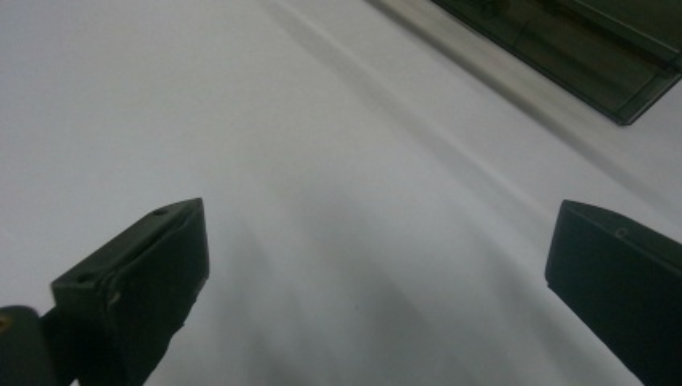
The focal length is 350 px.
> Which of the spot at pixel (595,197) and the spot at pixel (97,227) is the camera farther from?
spot at pixel (595,197)
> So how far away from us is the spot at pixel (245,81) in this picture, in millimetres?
187
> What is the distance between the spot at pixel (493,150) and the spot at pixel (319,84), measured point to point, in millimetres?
98
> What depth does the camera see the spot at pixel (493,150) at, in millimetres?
177
